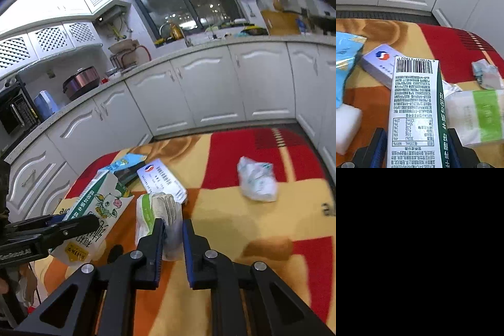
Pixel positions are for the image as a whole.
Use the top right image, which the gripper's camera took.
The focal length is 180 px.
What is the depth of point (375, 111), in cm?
19.6
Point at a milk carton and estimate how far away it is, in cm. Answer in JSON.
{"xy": [418, 147], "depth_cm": 9.4}
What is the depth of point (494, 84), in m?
0.258
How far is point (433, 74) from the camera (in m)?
0.124
